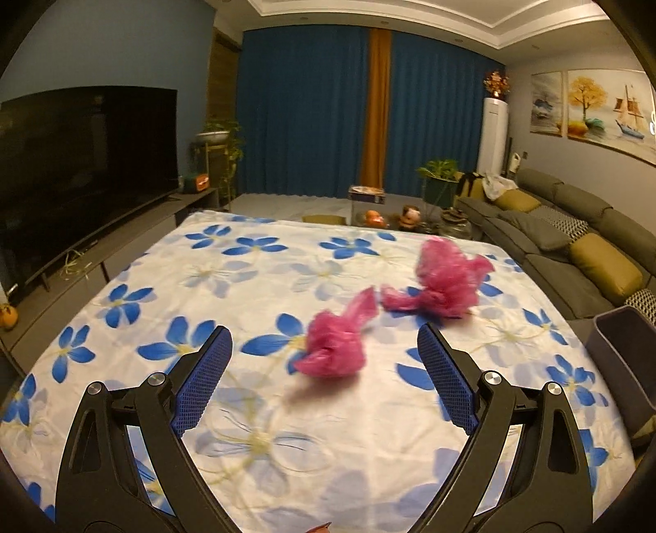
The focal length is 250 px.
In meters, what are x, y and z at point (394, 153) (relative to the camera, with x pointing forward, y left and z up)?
(2.852, -0.871, 1.343)

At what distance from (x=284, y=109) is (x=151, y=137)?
6.340 feet

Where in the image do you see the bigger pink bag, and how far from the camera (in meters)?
(445, 279), 0.276 meters

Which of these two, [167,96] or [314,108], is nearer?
[167,96]

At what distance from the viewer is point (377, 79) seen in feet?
7.931

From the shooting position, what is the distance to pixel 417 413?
0.576 feet

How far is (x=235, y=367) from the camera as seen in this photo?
211 millimetres

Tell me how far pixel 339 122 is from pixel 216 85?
5.118ft

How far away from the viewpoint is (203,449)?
0.132 meters

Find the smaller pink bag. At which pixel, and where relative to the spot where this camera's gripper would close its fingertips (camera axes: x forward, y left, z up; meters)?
(334, 340), offset (0.062, -0.008, -0.029)

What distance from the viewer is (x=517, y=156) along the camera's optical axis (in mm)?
2237

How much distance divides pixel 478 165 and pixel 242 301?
339.9 cm

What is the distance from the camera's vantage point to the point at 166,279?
32.5 centimetres

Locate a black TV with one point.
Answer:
[82, 164]

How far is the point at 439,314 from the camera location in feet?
0.922

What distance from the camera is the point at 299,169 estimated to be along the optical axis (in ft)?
9.941

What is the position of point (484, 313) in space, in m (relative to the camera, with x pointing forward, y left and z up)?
(0.294, -0.225, -0.074)

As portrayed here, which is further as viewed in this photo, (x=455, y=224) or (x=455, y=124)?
(x=455, y=124)

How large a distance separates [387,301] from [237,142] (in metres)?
2.234

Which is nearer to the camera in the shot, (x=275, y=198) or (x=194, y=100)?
(x=194, y=100)
